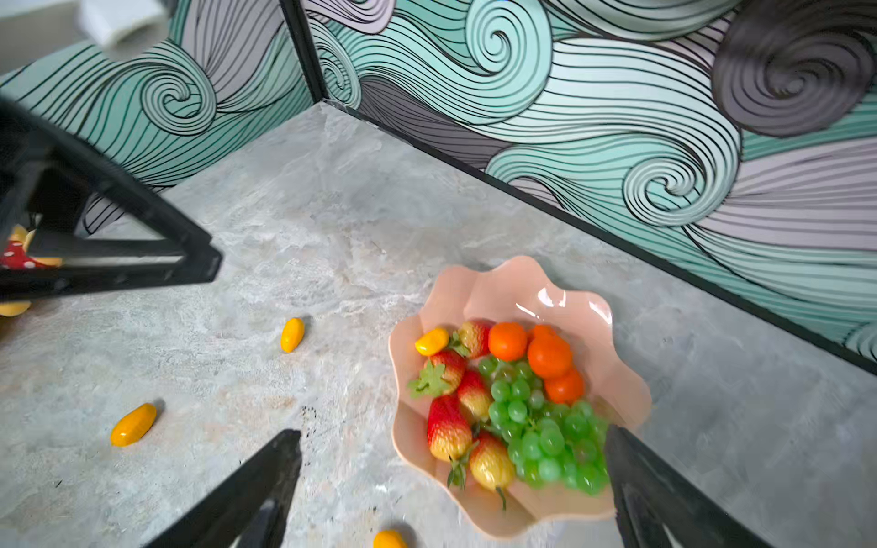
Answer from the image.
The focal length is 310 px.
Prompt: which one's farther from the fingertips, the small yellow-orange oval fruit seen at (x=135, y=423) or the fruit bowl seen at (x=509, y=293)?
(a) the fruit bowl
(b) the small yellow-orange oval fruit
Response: b

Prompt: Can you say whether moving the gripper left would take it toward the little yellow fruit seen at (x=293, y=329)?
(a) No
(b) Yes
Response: b

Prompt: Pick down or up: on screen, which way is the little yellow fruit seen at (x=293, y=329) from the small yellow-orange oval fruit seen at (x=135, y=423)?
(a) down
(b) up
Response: b

